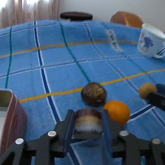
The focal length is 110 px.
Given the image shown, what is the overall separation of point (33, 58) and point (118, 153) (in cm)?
25.1

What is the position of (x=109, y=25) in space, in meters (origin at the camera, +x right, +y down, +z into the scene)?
(0.092, -0.201, 0.340)

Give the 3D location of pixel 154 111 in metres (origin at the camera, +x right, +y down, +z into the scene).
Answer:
(0.130, 0.052, 0.160)

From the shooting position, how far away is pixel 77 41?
0.984 ft

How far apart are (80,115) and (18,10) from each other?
1.467m

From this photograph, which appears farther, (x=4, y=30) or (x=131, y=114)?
(x=4, y=30)

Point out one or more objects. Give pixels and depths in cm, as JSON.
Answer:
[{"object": "tan fruit", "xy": [146, 89], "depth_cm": 12.8}, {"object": "blurred purple-brown fruit", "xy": [87, 124], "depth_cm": 10.9}, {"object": "dark brown round fruit", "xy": [93, 94], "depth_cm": 15.4}, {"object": "blue checked cloth", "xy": [54, 56], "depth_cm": 25.0}, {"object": "open tin box", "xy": [15, 106], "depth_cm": 10.6}]

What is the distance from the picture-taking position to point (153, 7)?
1.586m

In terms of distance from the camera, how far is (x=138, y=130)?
0.136 metres

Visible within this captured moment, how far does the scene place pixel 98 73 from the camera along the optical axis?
0.726 feet

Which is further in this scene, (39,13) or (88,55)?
(39,13)

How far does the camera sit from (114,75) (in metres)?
0.222

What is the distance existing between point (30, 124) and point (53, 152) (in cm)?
8.4

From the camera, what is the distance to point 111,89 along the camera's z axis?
19.1cm

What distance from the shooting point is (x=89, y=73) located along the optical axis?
0.219 meters

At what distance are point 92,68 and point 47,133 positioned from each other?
17.4cm

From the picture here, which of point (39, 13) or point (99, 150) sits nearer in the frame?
point (99, 150)

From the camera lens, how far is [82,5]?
192.6 centimetres
